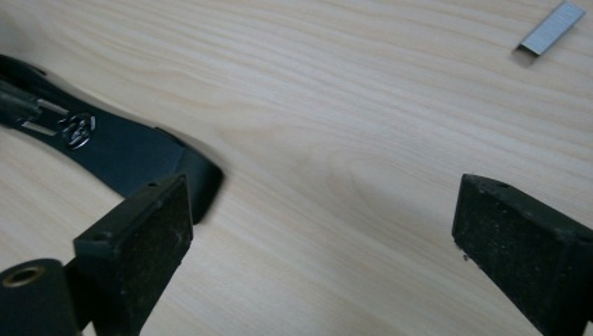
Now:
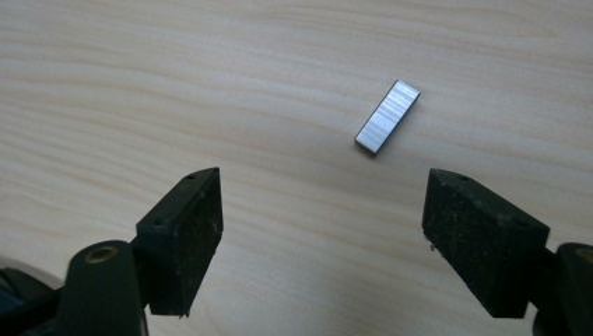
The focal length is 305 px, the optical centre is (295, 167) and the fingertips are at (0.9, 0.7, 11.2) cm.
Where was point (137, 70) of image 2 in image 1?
out of view
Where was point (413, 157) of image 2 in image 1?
[566, 68]
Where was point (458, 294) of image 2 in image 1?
out of view
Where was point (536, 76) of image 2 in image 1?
out of view
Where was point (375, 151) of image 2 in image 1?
[538, 54]
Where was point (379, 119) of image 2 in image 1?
[539, 35]
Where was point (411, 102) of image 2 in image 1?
[571, 24]
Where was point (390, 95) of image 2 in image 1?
[552, 17]
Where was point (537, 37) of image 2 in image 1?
out of view
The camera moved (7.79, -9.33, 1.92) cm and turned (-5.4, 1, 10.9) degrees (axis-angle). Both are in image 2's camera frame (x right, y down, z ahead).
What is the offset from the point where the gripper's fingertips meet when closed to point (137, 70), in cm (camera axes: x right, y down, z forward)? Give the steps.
In image 1: out of view, so can't triangulate
Estimated depth ≈ 18.7 cm
Right of the camera = (x − centre x) × depth ÷ focal length = (137 − 295) × 18.7 ÷ 305 = -9.7 cm
Down from the camera = (y − centre y) × depth ÷ focal length = (70 − 167) × 18.7 ÷ 305 = -5.9 cm
Offset = (right, down, depth) − fingertips = (-9.7, -5.9, 18.7) − (0.9, 0.7, 11.2) = (-10.6, -6.6, 7.5) cm
Is that point where the fingertips would close? no
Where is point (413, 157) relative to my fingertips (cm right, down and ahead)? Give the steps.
In image 1: (566, 68)
Lens distortion: small
Corrected for the turn = (566, 68) rotated by (5.4, -1, -10.9) degrees = (541, -14)
Parallax in y = -14 − 157 = -171 px
Pixels from centre = -14 − 167 = -181 px
Depth = (focal length × move down − pixels from centre × move ahead) ÷ parallax = (305 × (-9.33) − (-181) × 1.92) ÷ (-171) = (-2845.65 − (-347.52)) ÷ (-171) = -2498.13 ÷ (-171) = 14.6 cm
Right of the camera = (x − centre x) × depth ÷ focal length = (413 − 295) × 14.6 ÷ 305 = 5.6 cm
Down from the camera = (y − centre y) × depth ÷ focal length = (157 − 167) × 14.6 ÷ 305 = -0.5 cm
Offset = (right, down, depth) − fingertips = (5.6, -0.5, 14.6) − (0.9, 0.7, 11.2) = (4.7, -1.2, 3.4) cm
Is that point where the fingertips would close? no
